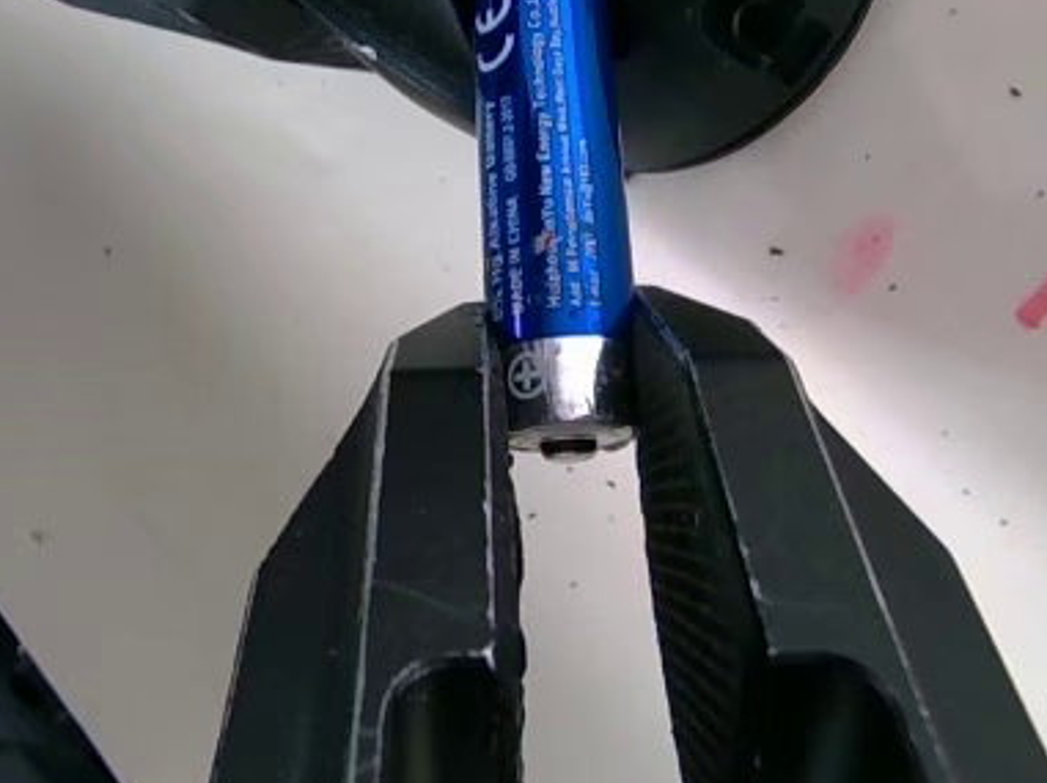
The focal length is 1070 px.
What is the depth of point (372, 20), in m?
0.12
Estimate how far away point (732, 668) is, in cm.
6.3
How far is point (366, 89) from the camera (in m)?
0.14
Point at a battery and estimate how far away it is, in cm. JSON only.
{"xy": [559, 287], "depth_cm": 9.7}
